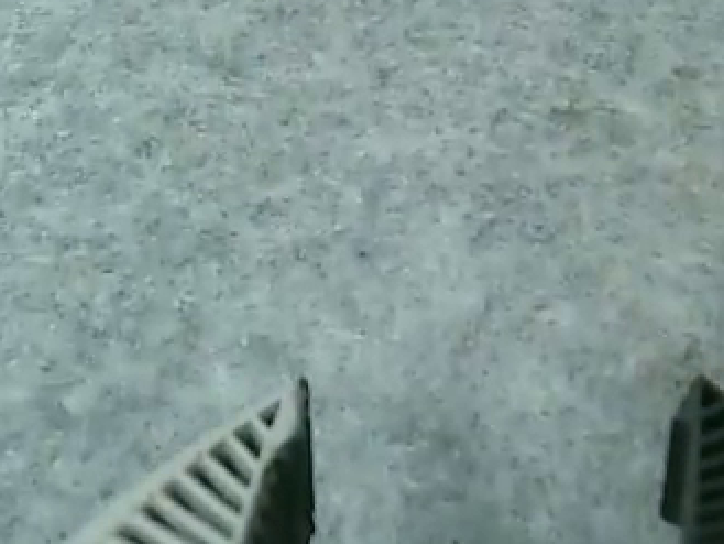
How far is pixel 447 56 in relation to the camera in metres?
0.21

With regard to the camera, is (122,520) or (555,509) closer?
(122,520)

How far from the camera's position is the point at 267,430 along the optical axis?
0.12m

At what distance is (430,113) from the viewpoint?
0.673 feet

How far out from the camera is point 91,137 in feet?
0.68

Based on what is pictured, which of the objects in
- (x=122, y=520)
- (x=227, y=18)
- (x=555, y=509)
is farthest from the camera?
(x=227, y=18)

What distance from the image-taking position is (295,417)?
4.72 inches

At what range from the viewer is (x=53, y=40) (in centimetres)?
22.2

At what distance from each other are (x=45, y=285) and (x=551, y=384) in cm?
9.6

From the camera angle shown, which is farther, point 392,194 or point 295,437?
point 392,194

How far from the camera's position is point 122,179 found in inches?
7.95

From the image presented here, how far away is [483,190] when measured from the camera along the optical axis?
19.5 cm

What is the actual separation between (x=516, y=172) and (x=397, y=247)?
2.9 cm

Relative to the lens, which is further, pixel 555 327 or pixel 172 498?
pixel 555 327

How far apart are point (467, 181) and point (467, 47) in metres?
0.04

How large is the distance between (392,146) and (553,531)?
8.2cm

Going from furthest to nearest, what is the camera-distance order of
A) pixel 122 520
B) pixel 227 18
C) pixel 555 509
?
pixel 227 18, pixel 555 509, pixel 122 520

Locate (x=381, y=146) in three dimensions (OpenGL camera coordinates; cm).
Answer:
(0.4, 2.6, -20.1)

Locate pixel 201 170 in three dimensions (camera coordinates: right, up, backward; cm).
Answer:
(-3.2, 2.0, -20.2)

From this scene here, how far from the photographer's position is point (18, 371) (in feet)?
0.60

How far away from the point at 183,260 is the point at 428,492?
0.212 ft

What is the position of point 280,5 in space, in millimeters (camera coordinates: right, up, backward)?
(-18, 60, -223)

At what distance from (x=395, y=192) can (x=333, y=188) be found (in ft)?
0.04
